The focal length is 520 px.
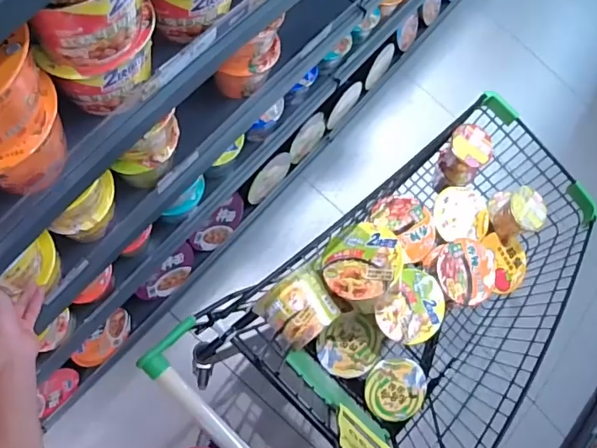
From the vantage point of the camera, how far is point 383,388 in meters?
1.02

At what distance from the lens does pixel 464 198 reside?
1.12 m

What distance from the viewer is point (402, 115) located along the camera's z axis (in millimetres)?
1772

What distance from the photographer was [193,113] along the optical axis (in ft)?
2.75

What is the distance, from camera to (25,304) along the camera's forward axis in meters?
0.65

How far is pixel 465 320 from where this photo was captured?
117.7cm

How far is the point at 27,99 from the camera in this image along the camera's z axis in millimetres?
404

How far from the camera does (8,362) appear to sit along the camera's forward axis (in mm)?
495

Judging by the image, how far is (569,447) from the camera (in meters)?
1.53

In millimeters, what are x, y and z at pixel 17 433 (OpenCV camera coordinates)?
(-277, 215, 441)
